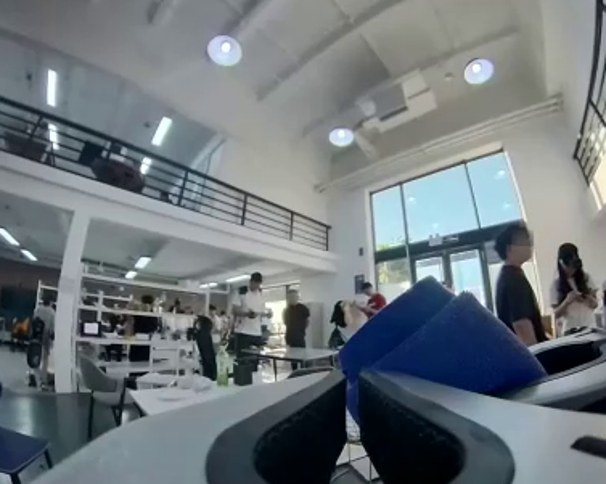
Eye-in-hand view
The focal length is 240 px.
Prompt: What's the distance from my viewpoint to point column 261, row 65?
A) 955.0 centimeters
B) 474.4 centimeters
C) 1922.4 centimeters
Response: B

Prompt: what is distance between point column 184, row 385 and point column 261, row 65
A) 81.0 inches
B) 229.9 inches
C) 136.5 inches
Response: B

